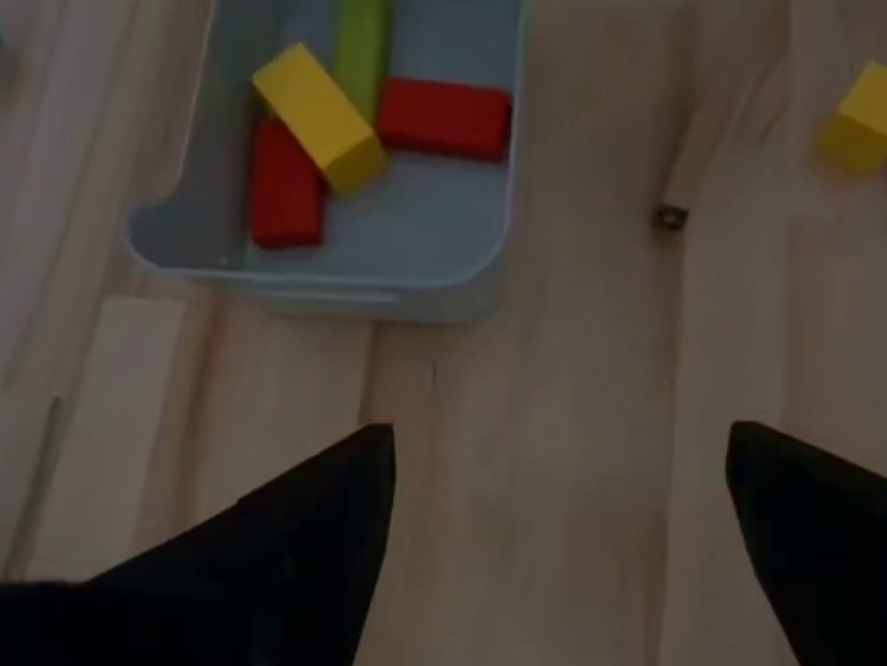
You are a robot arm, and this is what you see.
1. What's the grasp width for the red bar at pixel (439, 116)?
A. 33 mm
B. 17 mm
A.
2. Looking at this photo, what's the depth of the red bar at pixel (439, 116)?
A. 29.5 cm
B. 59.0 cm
A.
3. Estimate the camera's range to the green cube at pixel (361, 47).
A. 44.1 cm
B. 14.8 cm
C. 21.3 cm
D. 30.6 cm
D.
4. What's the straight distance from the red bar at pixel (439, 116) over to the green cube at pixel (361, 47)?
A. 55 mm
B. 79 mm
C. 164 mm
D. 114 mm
A.
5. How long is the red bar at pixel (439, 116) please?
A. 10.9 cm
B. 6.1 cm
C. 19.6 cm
B.
